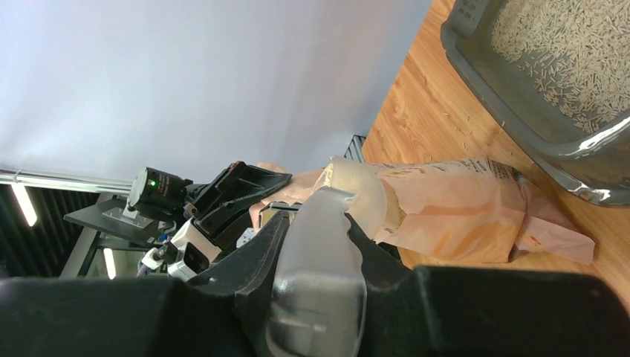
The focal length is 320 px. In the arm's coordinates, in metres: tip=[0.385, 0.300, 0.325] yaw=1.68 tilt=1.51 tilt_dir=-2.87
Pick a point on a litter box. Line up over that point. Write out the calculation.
Litter box: at (582, 159)
Going straight down, the gripper lands: right of the picture
Error right in the picture: about 0.026 m (as if seen from straight overhead; perspective puts the point's pixel left of the landing spot)
Error up in the picture: about 0.056 m
Picture right, in the arm's axes = (cos(yaw), sin(yaw)) = (cos(1.68), sin(1.68)) = (-0.109, 0.994)
Picture up, in the arm's axes = (-sin(yaw), cos(yaw)) = (-0.994, -0.109)
Move = error right * picture right + error up * picture up = 0.026 * (-0.109, 0.994) + 0.056 * (-0.994, -0.109) = (-0.058, 0.020) m
Goal = tip + move = (0.385, 0.300) + (-0.058, 0.020) = (0.327, 0.320) m
Length of the move = sqrt((-0.058)^2 + 0.020^2) = 0.061 m
Lined up before the move (within 0.02 m)? 0.061 >= 0.02, so no
